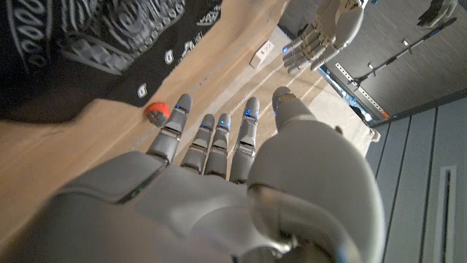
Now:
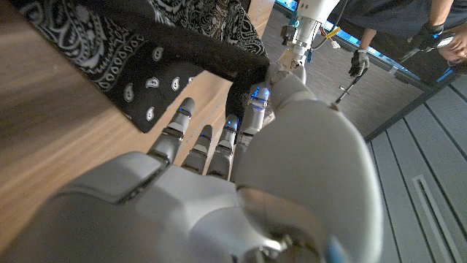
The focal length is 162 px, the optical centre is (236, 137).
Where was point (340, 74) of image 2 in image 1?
[411, 21]
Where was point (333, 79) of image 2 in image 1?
[399, 28]
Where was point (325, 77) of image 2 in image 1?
[388, 22]
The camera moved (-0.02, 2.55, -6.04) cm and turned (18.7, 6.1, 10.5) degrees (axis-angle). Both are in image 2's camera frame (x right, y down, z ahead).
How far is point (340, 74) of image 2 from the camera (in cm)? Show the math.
Same point in image 1: (411, 21)
Lens distortion: small, but non-square pixels can throw off triangulation
Depth by eye ≈ 178.7 cm
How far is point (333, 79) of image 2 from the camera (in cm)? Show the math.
Same point in image 1: (399, 28)
Lens distortion: small, but non-square pixels can throw off triangulation
Depth by eye ≈ 182.8 cm
